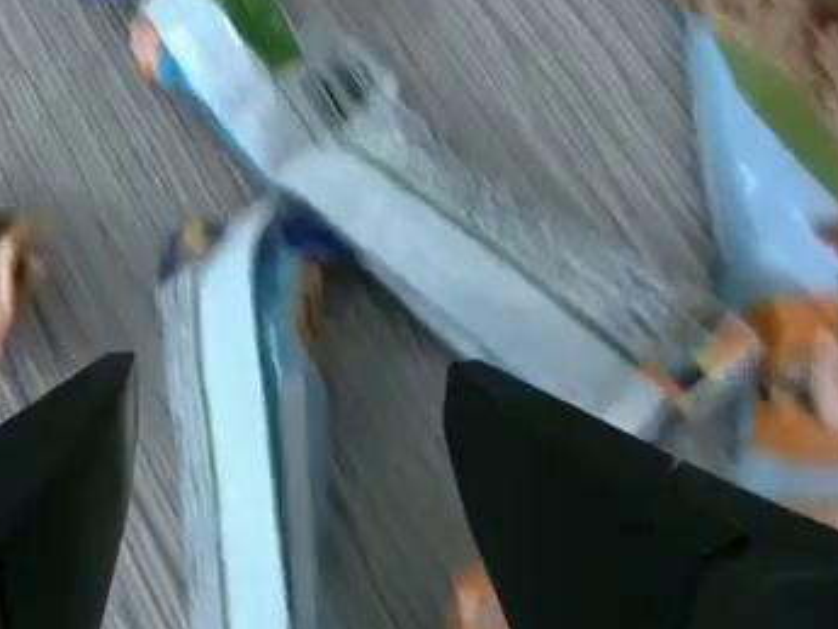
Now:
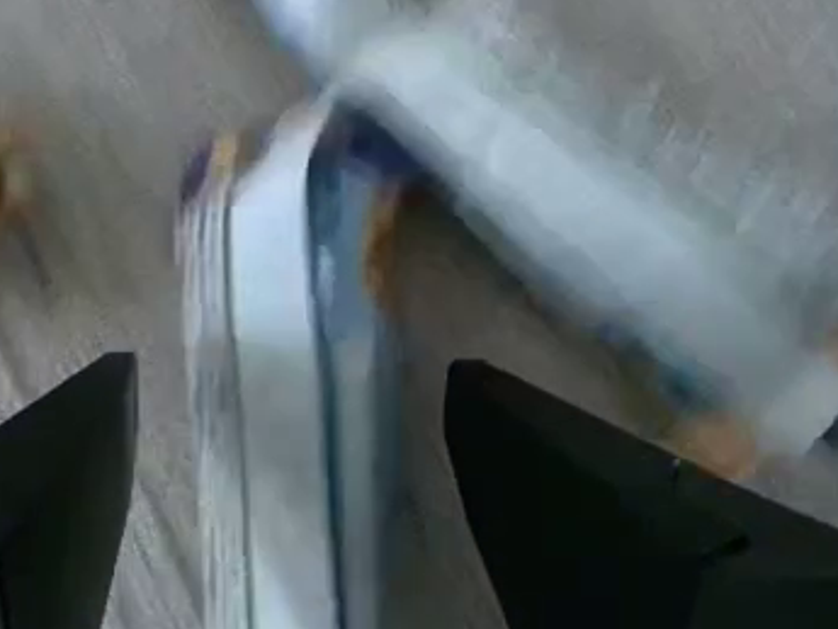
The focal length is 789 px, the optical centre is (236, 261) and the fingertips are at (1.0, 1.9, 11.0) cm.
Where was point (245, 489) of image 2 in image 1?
[216, 498]
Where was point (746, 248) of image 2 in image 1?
[577, 298]
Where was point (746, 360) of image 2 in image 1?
[585, 379]
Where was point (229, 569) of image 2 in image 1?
[206, 562]
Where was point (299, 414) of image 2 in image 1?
[255, 434]
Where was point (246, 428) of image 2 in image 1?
[215, 448]
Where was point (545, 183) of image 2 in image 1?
[426, 260]
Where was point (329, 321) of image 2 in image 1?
[274, 367]
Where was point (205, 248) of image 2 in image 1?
[179, 313]
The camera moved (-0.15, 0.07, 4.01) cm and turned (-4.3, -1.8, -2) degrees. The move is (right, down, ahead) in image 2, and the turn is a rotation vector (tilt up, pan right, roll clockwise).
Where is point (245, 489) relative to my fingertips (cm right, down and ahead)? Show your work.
Same point in image 1: (216, 498)
Lens distortion: small
Without the rotation = (216, 498) rotated by (4.3, 1.8, 2) degrees = (234, 434)
Disparity in y = 434 − 489 = -55 px
Pixels from centre = 434 − 261 = 173 px
Depth = (focal length × move down − pixels from centre × move ahead) ÷ disparity = (789 × 0.07 − 173 × 4.01) ÷ (-55) = (55.23 − 693.73) ÷ (-55) = -638.5 ÷ (-55) = 11.6 cm
Right of the camera = (x − centre x) × depth ÷ focal length = (245 − 236) × 11.6 ÷ 789 = 0.1 cm
Down from the camera = (y − centre y) × depth ÷ focal length = (489 − 261) × 11.6 ÷ 789 = 3.4 cm
Offset = (right, down, depth) − fingertips = (0.1, 3.4, 11.6) − (1.0, 1.9, 11.0) = (-0.9, 1.5, 0.6) cm
Is that point where the fingertips would close? maybe
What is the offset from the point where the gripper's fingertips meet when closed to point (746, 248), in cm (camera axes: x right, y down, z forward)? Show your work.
Same point in image 1: (577, 298)
Lens distortion: small
Without the rotation = (577, 298) rotated by (4.3, 1.8, 2) degrees = (606, 251)
Disparity in x = 606 − 746 = -140 px
Pixels from centre = 606 − 236 = 370 px
Depth = (focal length × move right − pixels from centre × move ahead) ÷ disparity = (789 × (-0.15) − 370 × 4.01) ÷ (-140) = (-118.35 − 1483.7) ÷ (-140) = -1602.05 ÷ (-140) = 11.4 cm
Right of the camera = (x − centre x) × depth ÷ focal length = (746 − 236) × 11.4 ÷ 789 = 7.4 cm
Down from the camera = (y − centre y) × depth ÷ focal length = (248 − 261) × 11.4 ÷ 789 = -0.2 cm
Offset = (right, down, depth) − fingertips = (7.4, -0.2, 11.4) − (1.0, 1.9, 11.0) = (6.4, -2.1, 0.4) cm
Is that point where the fingertips would close? no
